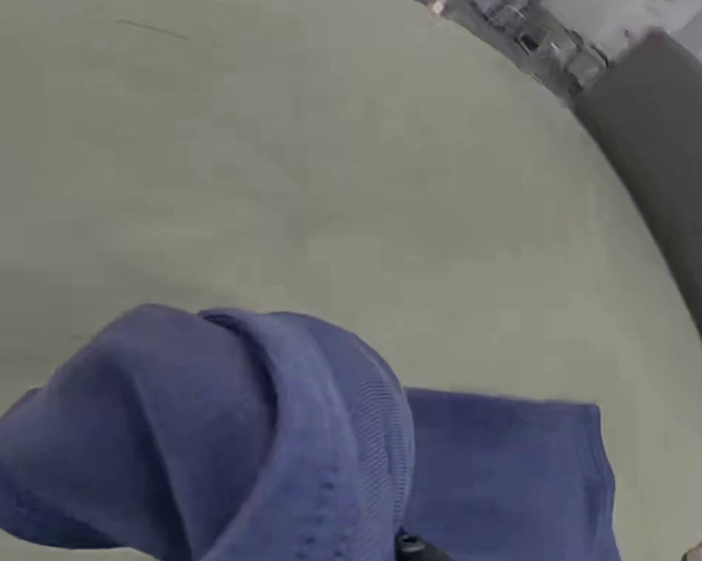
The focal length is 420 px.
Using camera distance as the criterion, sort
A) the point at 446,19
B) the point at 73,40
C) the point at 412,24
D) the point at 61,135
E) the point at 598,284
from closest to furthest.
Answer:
1. the point at 61,135
2. the point at 73,40
3. the point at 598,284
4. the point at 412,24
5. the point at 446,19

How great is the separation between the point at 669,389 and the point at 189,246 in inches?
30.26

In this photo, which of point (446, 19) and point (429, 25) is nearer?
point (429, 25)

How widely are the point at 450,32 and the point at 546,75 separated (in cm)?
550.8

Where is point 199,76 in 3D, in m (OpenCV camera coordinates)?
(-0.146, -0.210, 0.379)

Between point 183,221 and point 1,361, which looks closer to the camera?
point 1,361

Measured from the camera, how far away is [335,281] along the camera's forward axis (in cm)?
31.6

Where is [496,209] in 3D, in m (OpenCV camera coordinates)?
(0.190, -0.096, 0.532)

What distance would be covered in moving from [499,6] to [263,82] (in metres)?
6.913

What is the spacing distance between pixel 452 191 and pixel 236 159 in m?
0.265

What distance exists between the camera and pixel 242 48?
0.451 metres

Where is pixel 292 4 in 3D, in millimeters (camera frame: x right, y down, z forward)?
(-87, -476, 625)

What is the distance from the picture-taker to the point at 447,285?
1.267ft

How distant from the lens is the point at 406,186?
0.444 m

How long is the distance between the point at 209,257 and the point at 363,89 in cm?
37.3

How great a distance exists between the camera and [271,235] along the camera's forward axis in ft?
1.012

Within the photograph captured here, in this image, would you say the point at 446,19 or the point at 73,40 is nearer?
the point at 73,40

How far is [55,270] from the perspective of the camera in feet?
0.683

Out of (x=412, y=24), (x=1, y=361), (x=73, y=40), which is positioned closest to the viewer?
(x=1, y=361)

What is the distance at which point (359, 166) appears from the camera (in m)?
0.418

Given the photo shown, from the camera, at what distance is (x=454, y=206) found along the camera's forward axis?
1.556 ft

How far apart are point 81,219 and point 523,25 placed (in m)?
7.561

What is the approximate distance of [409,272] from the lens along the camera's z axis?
0.367m
